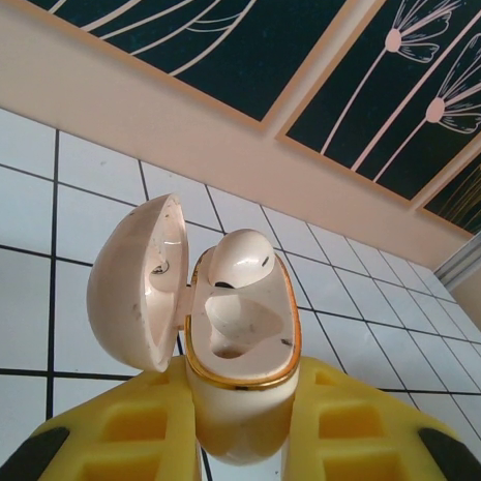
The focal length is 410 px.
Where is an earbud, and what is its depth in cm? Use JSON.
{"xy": [244, 256], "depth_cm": 9.2}
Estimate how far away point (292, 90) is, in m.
0.506
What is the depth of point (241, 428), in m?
0.072
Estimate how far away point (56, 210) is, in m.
0.360
